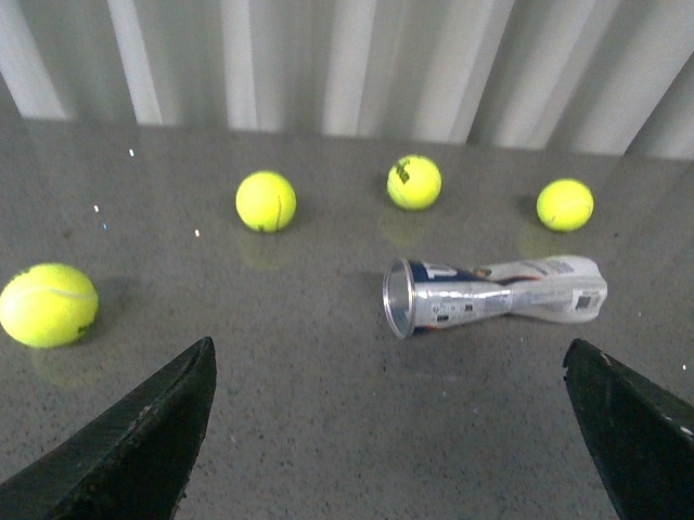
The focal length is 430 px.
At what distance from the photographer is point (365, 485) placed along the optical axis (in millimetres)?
313

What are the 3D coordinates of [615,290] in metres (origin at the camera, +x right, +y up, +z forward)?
(0.317, -0.029, 0.507)

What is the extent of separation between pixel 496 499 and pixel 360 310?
0.645ft

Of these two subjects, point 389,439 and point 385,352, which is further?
point 385,352

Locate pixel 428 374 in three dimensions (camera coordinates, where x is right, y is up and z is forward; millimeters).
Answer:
(74, -97, 387)

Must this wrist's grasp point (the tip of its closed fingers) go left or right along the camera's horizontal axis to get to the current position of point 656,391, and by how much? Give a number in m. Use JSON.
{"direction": "right", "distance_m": 0.049}

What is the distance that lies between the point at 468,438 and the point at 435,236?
10.11 inches

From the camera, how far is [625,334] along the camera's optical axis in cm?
45.6

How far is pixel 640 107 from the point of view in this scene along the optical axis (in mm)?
702

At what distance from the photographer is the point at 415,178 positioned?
20.83 inches

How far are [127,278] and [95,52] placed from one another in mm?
369

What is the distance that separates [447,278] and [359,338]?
0.101 m

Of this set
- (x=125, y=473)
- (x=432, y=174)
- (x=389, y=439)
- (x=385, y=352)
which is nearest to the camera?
(x=125, y=473)

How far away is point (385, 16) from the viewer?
1.905ft

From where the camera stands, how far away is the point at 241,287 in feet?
1.415

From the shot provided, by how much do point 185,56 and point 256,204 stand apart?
0.966 feet

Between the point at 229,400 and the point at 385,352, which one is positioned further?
the point at 385,352

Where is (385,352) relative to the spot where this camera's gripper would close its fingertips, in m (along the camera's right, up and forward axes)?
(0.027, -0.058, 0.294)

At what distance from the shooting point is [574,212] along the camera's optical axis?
0.540 metres

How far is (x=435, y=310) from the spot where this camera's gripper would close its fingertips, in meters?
0.261

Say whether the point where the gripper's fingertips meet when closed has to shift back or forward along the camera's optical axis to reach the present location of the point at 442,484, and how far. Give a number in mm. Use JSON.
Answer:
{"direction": "forward", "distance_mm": 220}

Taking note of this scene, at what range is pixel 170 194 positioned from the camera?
528mm

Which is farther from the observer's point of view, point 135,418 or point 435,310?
point 435,310

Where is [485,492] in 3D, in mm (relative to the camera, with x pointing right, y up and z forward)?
(104, -170, 322)

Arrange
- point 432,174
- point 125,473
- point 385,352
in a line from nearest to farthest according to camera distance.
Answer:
point 125,473 < point 385,352 < point 432,174

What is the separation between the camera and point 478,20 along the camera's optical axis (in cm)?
58.7

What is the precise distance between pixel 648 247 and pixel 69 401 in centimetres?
68.5
